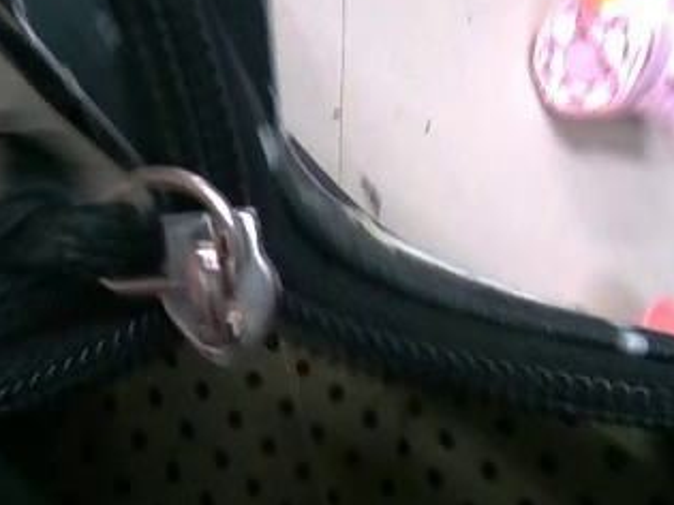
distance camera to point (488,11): 36.9 cm
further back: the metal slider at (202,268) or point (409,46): Point (409,46)
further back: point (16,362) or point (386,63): Point (386,63)
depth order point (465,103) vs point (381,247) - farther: Point (465,103)
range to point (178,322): 6.7 cm
